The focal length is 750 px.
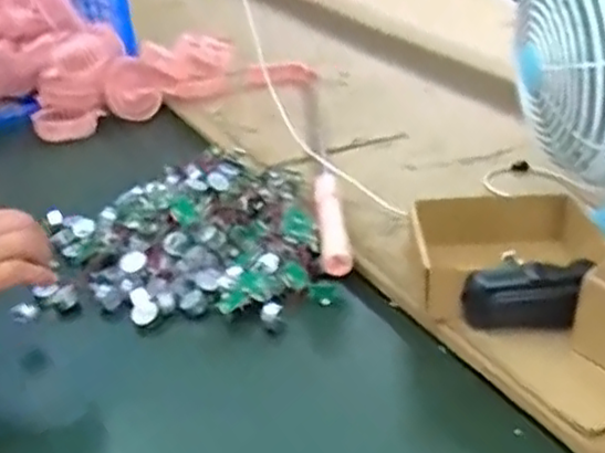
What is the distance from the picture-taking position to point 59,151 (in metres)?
1.157

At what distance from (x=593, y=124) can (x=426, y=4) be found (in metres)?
1.187

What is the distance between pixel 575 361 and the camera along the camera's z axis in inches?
23.24

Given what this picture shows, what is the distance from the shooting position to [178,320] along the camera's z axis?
71.5 cm

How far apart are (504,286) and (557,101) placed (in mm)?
157

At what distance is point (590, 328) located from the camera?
58.1 centimetres

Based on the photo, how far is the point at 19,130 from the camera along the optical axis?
1121mm

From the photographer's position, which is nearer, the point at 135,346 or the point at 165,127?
the point at 135,346

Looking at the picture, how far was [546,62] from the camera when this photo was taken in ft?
1.978

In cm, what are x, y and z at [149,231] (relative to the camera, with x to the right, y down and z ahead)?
(-15.1, 0.5, 75.4)

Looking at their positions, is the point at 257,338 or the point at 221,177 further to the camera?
the point at 221,177

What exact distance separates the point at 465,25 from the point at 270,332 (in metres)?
1.210

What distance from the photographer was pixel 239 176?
0.811 m

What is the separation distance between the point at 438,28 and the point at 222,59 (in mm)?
686

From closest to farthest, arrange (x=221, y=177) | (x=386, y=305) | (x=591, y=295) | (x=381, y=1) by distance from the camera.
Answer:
(x=591, y=295)
(x=386, y=305)
(x=221, y=177)
(x=381, y=1)

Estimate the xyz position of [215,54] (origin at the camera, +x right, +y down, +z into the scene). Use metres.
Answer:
(-0.136, -0.268, 1.181)

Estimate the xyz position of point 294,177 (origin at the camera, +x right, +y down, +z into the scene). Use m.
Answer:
(-0.009, -0.055, 0.845)

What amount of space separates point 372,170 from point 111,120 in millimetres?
470

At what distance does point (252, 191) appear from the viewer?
2.628ft

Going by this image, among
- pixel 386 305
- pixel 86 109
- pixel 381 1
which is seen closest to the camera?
pixel 386 305

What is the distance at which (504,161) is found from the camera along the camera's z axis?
912mm

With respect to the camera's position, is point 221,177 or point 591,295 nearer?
point 591,295

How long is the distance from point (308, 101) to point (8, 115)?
472 millimetres
